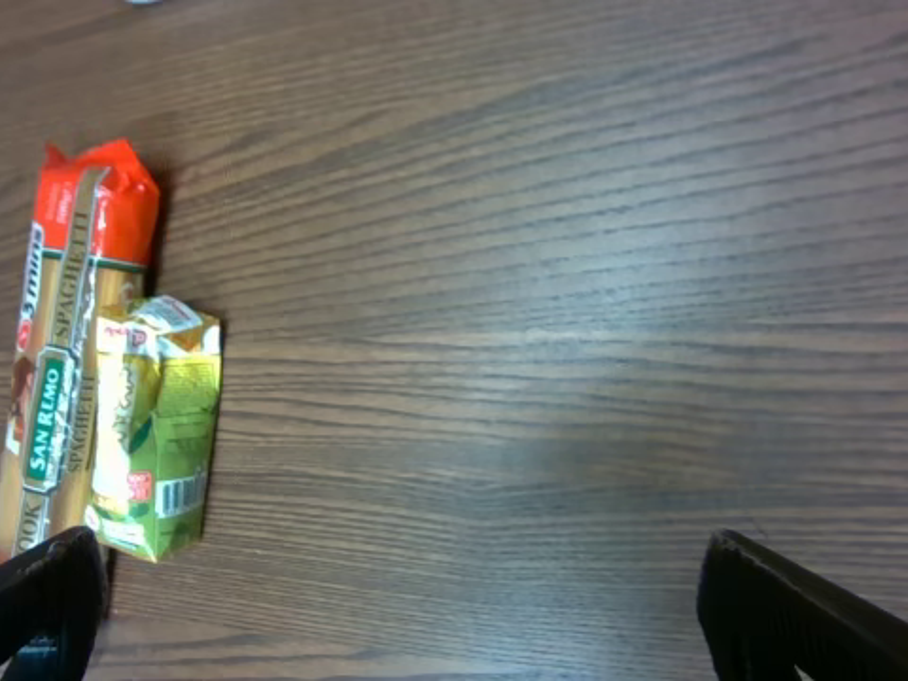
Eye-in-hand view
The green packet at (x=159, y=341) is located 26.2 cm from the end effector's fingertips.
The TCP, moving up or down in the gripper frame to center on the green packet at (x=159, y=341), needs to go 6.4 cm down.
